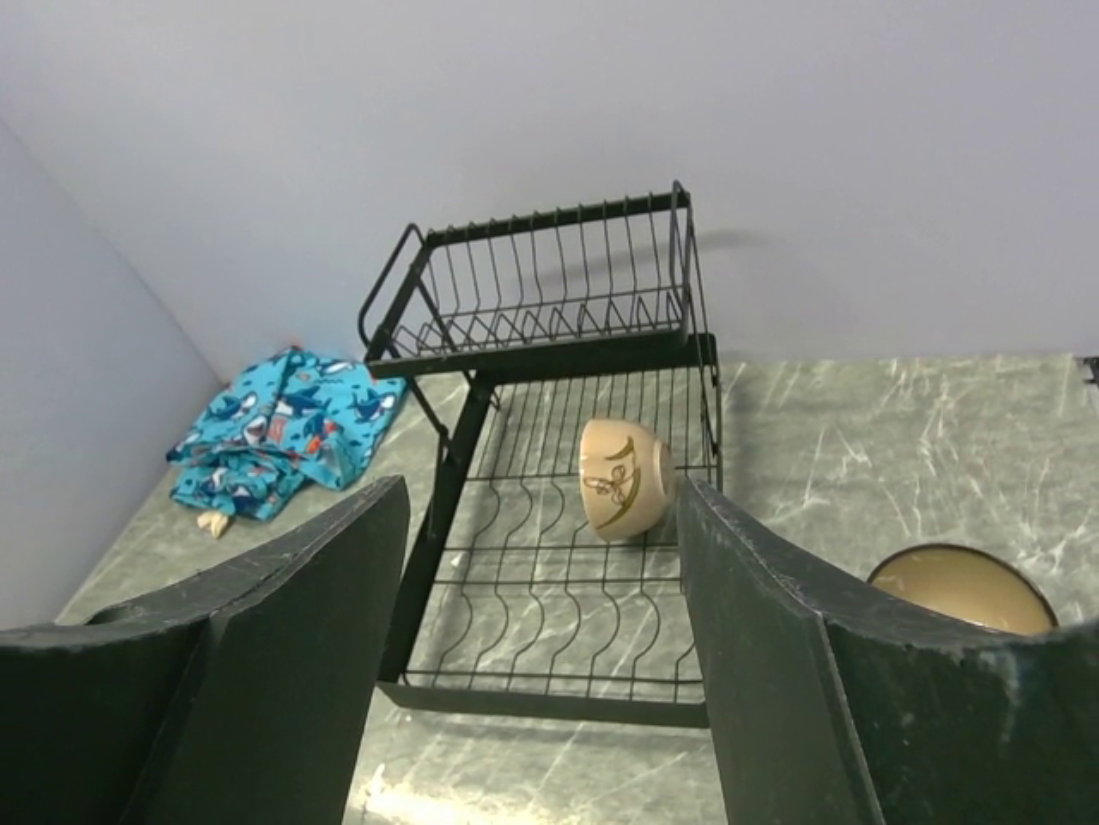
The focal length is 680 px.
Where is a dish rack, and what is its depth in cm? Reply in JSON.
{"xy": [567, 313], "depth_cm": 80.3}
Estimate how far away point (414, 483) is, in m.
0.801
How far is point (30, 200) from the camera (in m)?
0.834
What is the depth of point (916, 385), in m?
0.702
